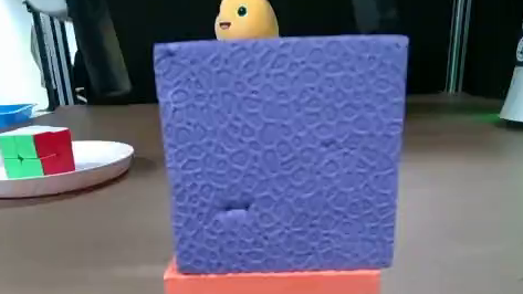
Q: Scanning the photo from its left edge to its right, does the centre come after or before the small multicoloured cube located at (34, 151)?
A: after
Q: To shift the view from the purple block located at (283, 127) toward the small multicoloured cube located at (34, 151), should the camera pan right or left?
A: left
